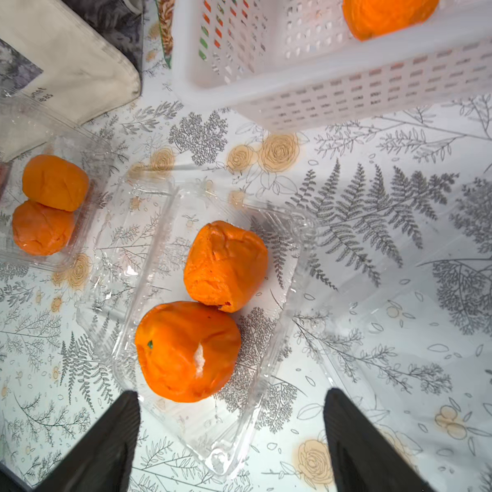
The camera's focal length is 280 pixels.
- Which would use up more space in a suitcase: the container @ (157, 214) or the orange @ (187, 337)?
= the container
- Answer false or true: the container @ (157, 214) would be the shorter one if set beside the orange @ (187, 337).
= false
